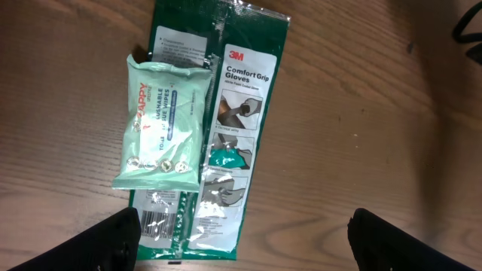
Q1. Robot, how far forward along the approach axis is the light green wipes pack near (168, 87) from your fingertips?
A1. 5.9 in

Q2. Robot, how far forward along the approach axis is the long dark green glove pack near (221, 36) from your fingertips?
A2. 7.8 in

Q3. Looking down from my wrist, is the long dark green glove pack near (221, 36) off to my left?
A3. Yes

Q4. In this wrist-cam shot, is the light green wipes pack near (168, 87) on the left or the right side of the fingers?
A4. Left

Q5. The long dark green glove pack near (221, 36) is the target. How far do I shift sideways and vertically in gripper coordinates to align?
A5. Left 0.9 in / up 2.1 in

